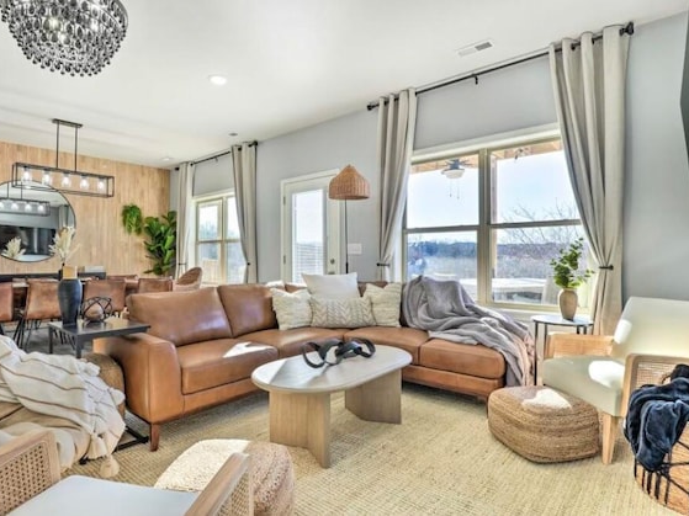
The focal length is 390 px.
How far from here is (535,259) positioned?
11.9 ft

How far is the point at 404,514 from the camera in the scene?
171 centimetres

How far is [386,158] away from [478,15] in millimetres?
1704

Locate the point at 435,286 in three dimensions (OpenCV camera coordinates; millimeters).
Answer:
(817, 255, 3543)

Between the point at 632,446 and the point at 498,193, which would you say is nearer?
the point at 632,446

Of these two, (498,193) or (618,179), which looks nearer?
(618,179)

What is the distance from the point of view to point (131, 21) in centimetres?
285

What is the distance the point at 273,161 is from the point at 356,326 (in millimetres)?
3185

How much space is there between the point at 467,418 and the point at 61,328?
8.97ft

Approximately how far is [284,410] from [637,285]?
2784 millimetres

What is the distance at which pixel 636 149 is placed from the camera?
302cm

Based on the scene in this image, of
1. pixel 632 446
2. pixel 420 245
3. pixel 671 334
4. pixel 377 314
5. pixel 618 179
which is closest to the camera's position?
pixel 632 446

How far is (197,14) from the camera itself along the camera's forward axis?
278 cm

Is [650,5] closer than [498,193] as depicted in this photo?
Yes

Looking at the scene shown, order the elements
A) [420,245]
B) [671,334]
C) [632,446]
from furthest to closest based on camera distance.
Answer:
1. [420,245]
2. [671,334]
3. [632,446]

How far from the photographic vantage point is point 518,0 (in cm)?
271

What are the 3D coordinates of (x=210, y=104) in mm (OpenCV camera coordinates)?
(-1546, -1769, 4472)

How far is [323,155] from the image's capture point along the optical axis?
5.10 meters

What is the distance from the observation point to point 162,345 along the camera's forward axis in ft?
7.60

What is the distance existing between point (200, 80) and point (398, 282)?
284 cm

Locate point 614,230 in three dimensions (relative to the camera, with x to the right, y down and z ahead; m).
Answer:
(2.05, -0.21, 3.03)

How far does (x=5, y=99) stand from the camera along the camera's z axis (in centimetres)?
420

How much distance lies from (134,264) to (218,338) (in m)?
5.14
